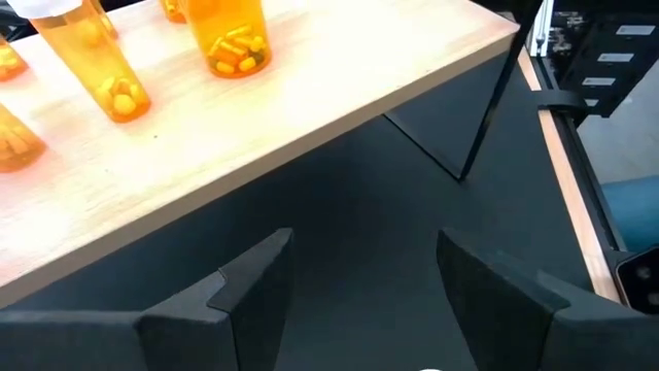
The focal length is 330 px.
Give the end-effector-frame move to the translucent orange plastic bottle at pixel (228, 21), all three parts. Roughly is fine.
Left by 64 millimeters, up by 78 millimeters and forward by 91 millimeters
